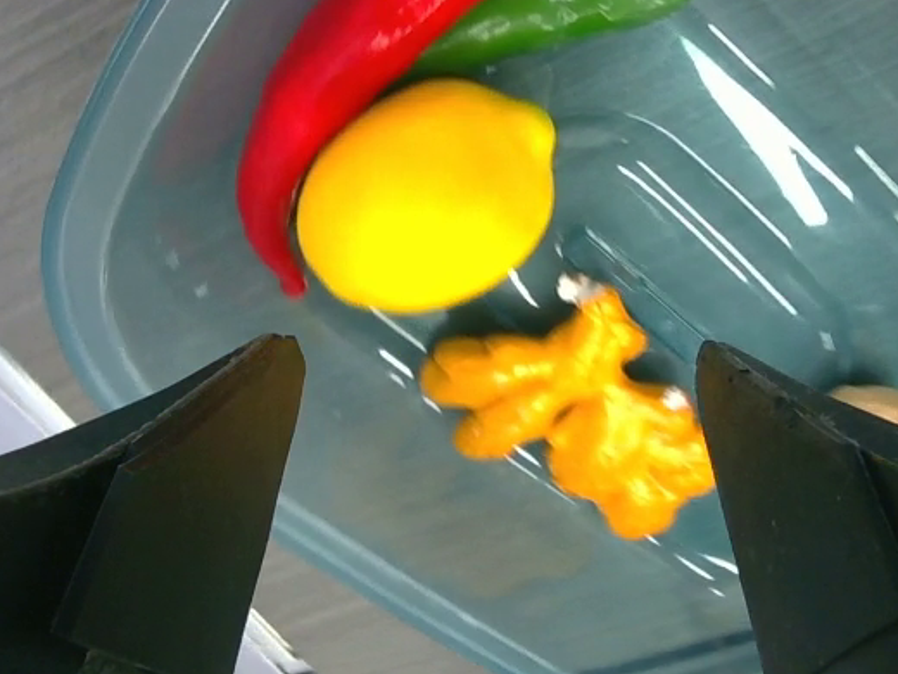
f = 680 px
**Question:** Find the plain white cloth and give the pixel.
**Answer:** I can't tell, because I don't see any plain white cloth.

**Question:** Tell me the distance from the camera to the yellow food @ (423, 192). Give it in cm. Roughly is fine.
**Answer:** Looks like 18 cm.

**Question:** Find a red chili. Give the pixel, then the depth in cm.
**Answer:** (366, 31), 17 cm

**Question:** Find a teal tub and give the pixel.
**Answer:** (183, 92)

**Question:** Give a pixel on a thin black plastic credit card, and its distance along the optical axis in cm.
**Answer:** I don't see a thin black plastic credit card.

